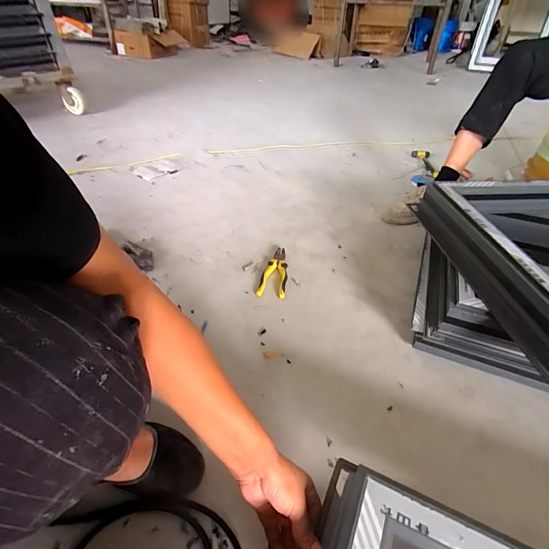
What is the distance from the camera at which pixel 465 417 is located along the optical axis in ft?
1.93

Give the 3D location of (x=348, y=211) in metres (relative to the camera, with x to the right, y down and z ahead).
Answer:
(0.256, -0.219, 1.148)

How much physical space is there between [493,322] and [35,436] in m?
0.64

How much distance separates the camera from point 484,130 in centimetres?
99.1

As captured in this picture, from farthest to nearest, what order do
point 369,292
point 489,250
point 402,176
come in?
point 402,176 → point 369,292 → point 489,250

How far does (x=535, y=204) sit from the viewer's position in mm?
829

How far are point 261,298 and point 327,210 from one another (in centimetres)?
49.6

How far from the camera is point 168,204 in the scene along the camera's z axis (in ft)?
3.72

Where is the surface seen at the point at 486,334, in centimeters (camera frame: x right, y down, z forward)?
(37.4, 10.6, 58.6)

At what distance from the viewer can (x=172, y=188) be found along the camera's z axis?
1.22 meters

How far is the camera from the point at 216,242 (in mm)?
978

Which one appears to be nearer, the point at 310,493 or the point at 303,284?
the point at 310,493

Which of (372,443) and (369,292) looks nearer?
(372,443)

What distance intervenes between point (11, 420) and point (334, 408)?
1.774 feet

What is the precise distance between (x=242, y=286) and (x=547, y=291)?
0.60 m

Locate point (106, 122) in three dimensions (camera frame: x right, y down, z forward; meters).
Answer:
(-0.845, -0.764, 1.670)

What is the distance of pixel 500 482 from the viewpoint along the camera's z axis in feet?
1.65

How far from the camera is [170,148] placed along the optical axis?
153.1 cm

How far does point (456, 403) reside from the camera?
61.0 cm

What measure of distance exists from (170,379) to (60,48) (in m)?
1.91

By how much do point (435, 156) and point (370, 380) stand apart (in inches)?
51.08

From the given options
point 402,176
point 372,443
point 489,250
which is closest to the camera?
point 372,443

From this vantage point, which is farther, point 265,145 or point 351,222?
point 265,145
